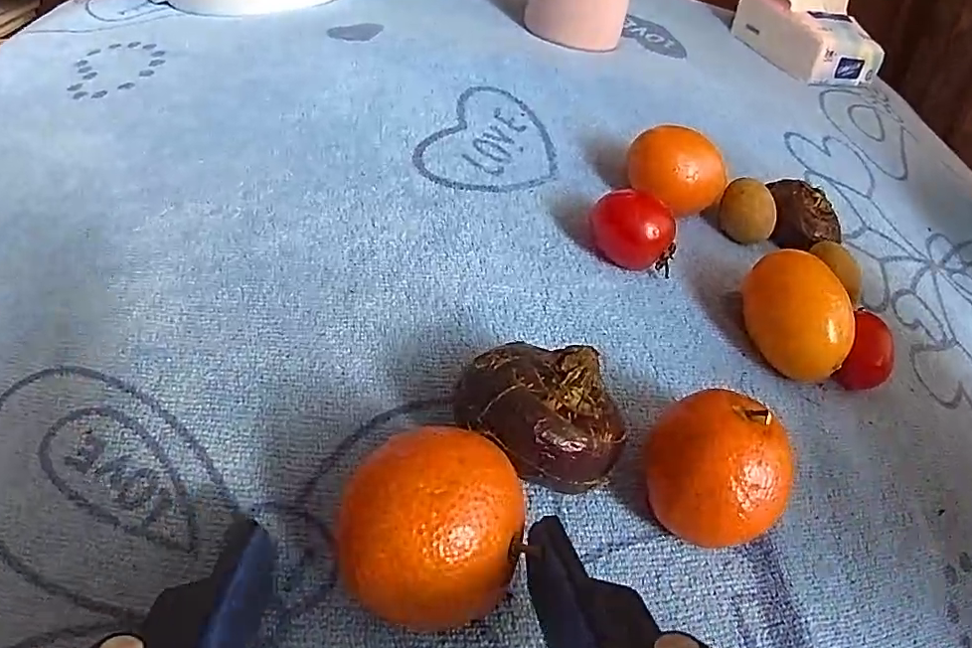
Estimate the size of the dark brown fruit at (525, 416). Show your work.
True size ≈ 3.9 cm
Opposite edges: (453, 412), (623, 422)
Size in pixels = √((623 - 453)² + (422 - 412)²) = 170 px
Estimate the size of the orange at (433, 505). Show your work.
True size ≈ 4.0 cm
Opposite edges: (405, 629), (452, 425)
Size in pixels = √((452 - 405)² + (629 - 425)²) = 209 px
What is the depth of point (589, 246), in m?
0.204
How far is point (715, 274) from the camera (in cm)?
20.3
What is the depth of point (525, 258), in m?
0.196
